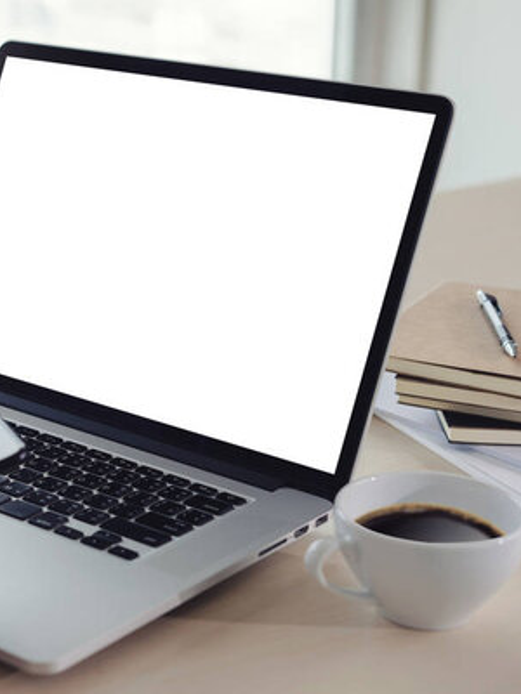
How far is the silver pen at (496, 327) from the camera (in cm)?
103.2
